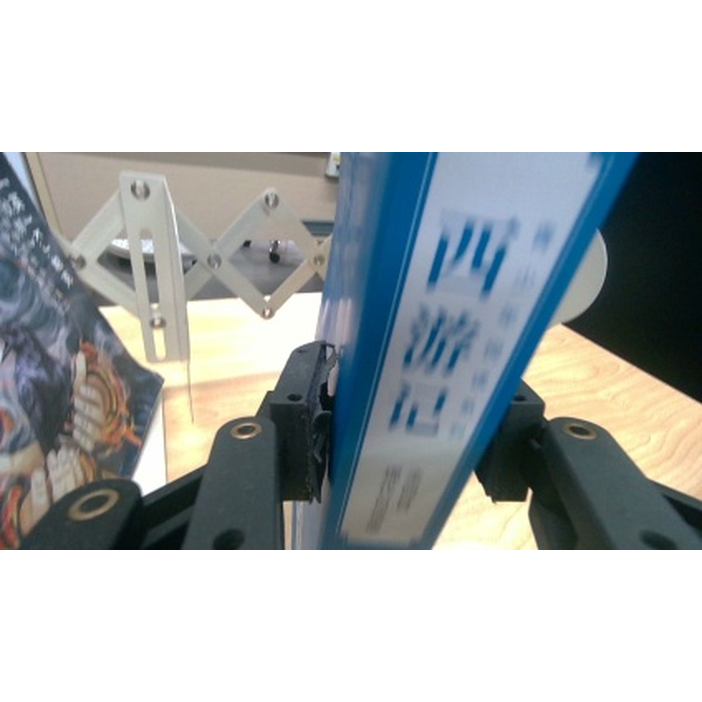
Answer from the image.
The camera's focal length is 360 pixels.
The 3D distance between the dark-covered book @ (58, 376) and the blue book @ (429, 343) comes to 7.8 in.
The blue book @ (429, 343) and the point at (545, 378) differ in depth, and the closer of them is the blue book @ (429, 343).
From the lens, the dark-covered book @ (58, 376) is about 7.0 in away.
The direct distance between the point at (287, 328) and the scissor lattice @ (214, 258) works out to 5.6 in.
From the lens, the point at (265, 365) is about 13.0 in away.
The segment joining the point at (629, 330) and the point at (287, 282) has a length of 42.9 in.
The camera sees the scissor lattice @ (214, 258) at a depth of 10.1 in.
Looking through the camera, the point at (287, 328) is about 15.3 in away.
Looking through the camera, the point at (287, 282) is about 11.4 in away.
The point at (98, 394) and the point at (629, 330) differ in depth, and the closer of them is the point at (98, 394).
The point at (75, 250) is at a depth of 8.4 in.
